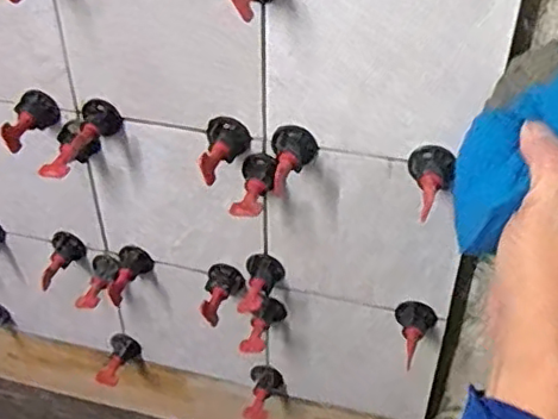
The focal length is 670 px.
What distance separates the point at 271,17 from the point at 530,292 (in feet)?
0.719

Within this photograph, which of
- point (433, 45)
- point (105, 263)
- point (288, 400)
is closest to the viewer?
point (433, 45)

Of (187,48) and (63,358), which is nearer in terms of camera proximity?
(187,48)

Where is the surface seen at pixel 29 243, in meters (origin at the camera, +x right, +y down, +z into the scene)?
(-0.244, 0.033, 0.647)

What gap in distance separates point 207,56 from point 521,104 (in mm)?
203

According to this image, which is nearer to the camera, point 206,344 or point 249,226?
point 249,226

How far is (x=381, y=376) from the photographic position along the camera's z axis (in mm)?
610

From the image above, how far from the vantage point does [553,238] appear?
1.154ft

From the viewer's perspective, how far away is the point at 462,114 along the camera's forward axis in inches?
16.59

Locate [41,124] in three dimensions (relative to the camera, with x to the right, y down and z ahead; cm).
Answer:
(-18.4, -6.6, 50.7)

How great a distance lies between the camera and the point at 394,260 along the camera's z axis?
521 millimetres

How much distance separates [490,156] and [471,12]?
0.278ft

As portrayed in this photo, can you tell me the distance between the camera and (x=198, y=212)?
21.19 inches

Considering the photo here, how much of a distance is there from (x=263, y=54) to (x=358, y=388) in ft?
1.133

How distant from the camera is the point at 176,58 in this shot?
0.459 metres

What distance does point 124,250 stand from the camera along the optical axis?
0.595 m

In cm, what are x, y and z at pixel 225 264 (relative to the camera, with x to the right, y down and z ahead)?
(-4.6, 4.6, 57.0)

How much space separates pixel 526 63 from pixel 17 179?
0.428m

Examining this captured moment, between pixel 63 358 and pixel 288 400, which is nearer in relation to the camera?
pixel 288 400

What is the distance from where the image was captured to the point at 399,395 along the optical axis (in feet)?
2.027

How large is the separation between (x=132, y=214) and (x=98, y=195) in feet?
0.109

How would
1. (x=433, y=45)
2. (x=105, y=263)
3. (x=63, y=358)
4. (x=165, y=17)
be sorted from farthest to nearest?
(x=63, y=358)
(x=105, y=263)
(x=165, y=17)
(x=433, y=45)

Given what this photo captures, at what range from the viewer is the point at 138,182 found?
53.8 cm
